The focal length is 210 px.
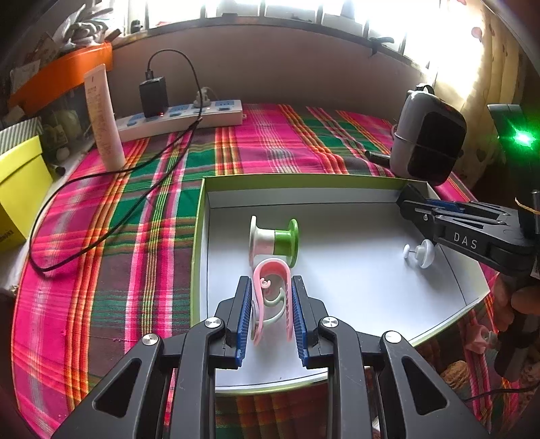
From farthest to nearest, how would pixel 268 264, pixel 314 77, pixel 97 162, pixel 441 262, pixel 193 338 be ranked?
pixel 314 77
pixel 97 162
pixel 441 262
pixel 268 264
pixel 193 338

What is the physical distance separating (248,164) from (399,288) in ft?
0.653

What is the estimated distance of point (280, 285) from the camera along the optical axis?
12.2cm

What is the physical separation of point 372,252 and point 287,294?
0.097 m

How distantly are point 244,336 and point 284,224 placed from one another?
0.110 metres

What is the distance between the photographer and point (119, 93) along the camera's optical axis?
32.8 centimetres

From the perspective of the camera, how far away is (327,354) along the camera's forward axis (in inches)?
2.49

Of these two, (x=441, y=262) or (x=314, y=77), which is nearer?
(x=441, y=262)

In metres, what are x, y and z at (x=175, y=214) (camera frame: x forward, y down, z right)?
(0.173, -0.014, -0.085)

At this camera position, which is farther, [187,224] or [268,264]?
[187,224]

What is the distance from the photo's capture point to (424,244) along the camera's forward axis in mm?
149

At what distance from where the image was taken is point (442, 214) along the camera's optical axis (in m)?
0.120

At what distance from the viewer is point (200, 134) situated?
0.277 m

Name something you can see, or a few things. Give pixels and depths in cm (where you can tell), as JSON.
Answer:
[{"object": "white tube", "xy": [103, 117]}, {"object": "white power strip", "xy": [182, 117], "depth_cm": 27.4}, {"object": "pink hook", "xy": [272, 297], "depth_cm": 11.7}, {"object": "black cord", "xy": [111, 199]}, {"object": "black charger", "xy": [154, 96], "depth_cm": 25.1}, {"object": "yellow box", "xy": [20, 189]}]

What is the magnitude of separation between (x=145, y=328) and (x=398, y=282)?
0.642ft

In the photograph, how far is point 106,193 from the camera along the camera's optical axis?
0.187 m

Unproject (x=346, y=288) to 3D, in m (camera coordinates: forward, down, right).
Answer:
(0.142, 0.044, 0.056)

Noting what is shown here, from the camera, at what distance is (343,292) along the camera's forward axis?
140 millimetres
